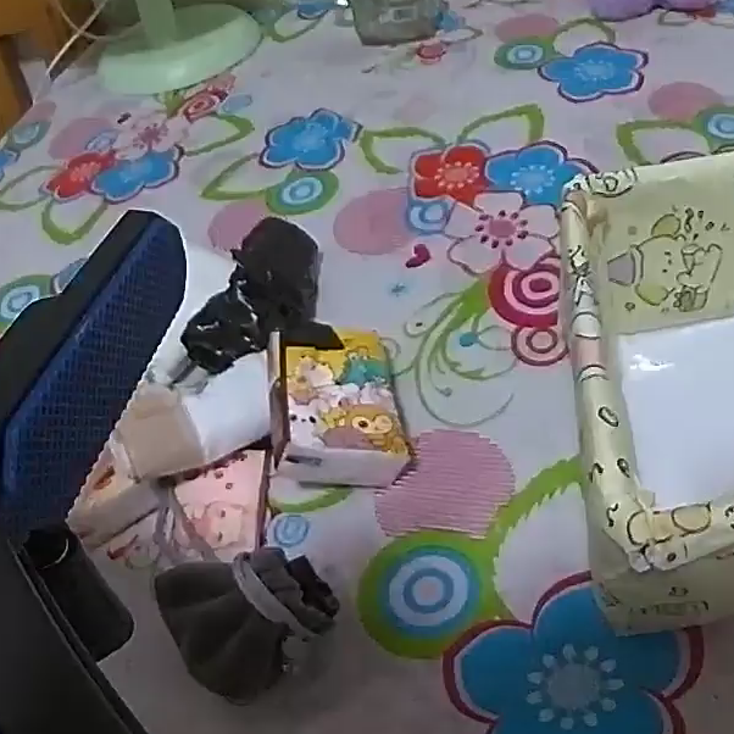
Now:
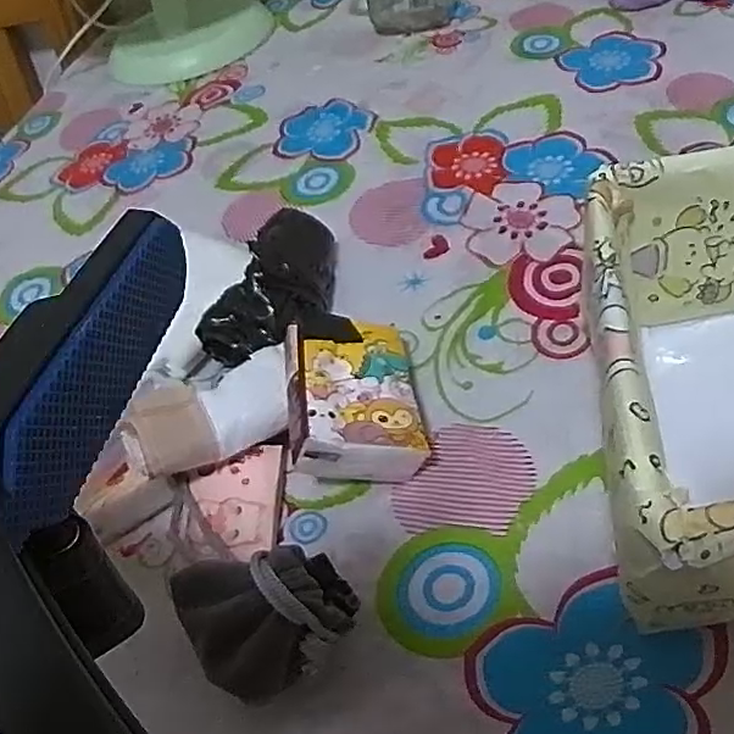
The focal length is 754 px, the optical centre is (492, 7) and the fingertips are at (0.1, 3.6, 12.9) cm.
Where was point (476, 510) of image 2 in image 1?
[455, 513]
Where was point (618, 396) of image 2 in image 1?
[588, 402]
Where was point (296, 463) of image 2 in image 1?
[279, 468]
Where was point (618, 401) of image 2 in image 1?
[588, 407]
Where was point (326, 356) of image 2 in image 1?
[307, 363]
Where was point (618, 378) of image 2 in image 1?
[589, 384]
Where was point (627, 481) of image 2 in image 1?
[596, 484]
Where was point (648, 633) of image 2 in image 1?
[624, 635]
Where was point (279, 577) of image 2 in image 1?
[260, 579]
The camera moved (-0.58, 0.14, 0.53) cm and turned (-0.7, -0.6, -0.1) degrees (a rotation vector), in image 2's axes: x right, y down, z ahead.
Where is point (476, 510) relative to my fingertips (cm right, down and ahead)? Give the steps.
Match in image 1: (455, 513)
Lens distortion: too large to triangulate
Estimated depth ≈ 24.2 cm
Right of the camera ≈ -0.6 cm
Down from the camera ≈ 19.3 cm
From the fingertips = (right, down, depth) − fingertips = (-0.6, 19.3, 24.2) − (0.1, 3.6, 12.9) = (-0.7, 15.7, 11.3) cm
Would closing now pinch that exact spot? no
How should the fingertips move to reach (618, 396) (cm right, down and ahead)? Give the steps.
Match in image 1: (588, 402)
Lens distortion: too large to triangulate
Estimated depth ≈ 18.2 cm
Right of the camera ≈ 3.4 cm
Down from the camera ≈ 10.5 cm
From the fingertips = (right, down, depth) − fingertips = (3.4, 10.5, 18.2) − (0.1, 3.6, 12.9) = (3.3, 6.9, 5.3) cm
Would closing now pinch that exact spot? no
